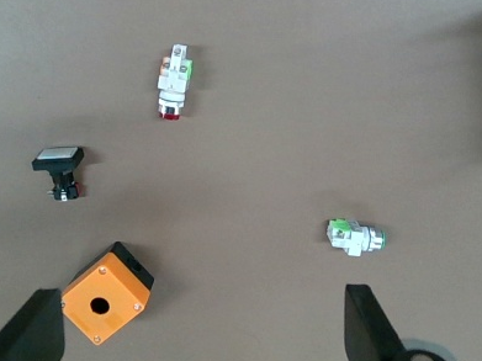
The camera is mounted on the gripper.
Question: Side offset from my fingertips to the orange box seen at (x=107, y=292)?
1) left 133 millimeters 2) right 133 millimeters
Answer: 1)

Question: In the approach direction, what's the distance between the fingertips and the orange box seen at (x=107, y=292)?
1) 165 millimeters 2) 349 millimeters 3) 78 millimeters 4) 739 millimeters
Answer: 2)

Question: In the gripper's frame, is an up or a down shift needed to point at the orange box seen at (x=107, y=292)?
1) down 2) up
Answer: 1)

